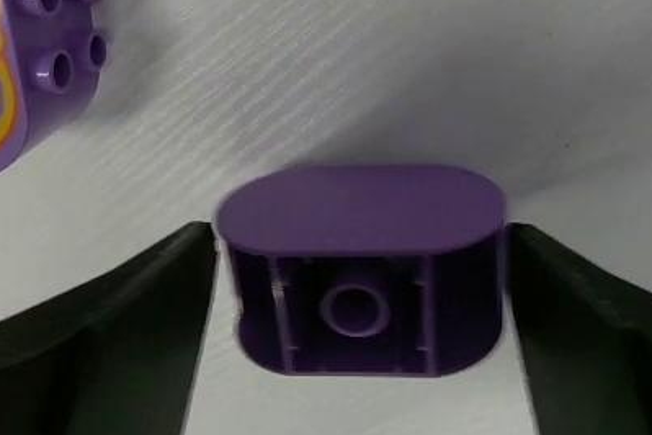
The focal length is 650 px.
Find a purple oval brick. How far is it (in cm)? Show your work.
Position in the image: (368, 269)
Endpoints: (232, 270), (504, 270)
Apparent size = 504 − 232 = 272 px
True size ≈ 5.5 cm
Distance from the camera = focal length × true size / apparent size = 650 × 5.5 / 272 = 13.1 cm
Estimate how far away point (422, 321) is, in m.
0.128
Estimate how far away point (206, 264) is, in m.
0.148
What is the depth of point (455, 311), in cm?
12.9
